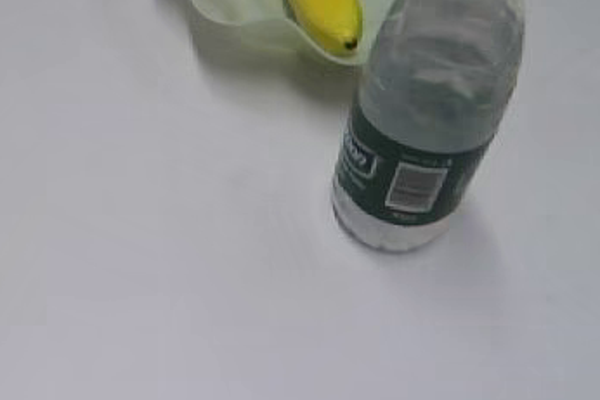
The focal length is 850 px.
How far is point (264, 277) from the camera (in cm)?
38.9
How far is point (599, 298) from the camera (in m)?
0.40
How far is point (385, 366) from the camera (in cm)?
37.2
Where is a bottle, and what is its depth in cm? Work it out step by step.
Pixel: (436, 85)
Endpoints: (377, 39), (512, 89)
Span in the image = sqrt((512 - 377)**2 + (89 - 39)**2) = 144 px
True span ~ 5.4 cm
Distance from the camera = focal length * true span / span in the image = 850 * 5.4 / 144 = 31.9 cm
